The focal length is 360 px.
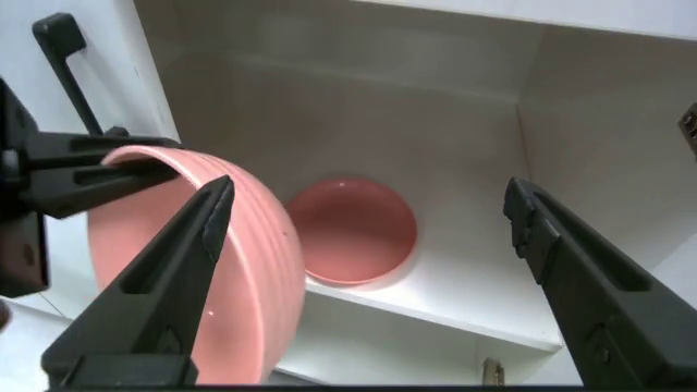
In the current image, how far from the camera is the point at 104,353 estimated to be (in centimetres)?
6.2

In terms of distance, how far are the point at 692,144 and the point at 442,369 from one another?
481 mm

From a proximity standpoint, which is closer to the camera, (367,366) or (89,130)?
(89,130)

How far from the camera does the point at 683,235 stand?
22.9 centimetres

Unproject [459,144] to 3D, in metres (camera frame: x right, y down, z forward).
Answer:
(0.177, -0.083, 0.554)

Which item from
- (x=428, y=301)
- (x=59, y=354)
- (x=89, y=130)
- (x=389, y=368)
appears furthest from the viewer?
(x=389, y=368)

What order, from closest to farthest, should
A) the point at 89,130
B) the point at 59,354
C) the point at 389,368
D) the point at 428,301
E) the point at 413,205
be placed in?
the point at 59,354 → the point at 89,130 → the point at 428,301 → the point at 413,205 → the point at 389,368

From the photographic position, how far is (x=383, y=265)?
38.3cm

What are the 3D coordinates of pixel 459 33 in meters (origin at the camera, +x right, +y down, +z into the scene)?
(0.197, -0.285, 0.613)

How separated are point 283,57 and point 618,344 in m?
0.734

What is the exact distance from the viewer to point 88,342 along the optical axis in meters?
0.064

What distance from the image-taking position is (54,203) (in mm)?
165

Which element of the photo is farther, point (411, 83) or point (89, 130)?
point (411, 83)

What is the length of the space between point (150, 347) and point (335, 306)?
607 mm

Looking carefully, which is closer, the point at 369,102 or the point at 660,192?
the point at 660,192

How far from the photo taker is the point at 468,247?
417 mm

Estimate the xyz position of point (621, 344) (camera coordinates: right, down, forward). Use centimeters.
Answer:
(5.4, 2.9, 6.9)

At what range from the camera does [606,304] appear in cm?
7.3

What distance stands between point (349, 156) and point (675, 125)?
0.359 metres

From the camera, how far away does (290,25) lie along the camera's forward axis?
67.1 cm

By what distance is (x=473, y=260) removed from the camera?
0.405 m

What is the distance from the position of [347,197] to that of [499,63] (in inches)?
16.06

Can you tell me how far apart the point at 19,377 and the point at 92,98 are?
73.5 cm
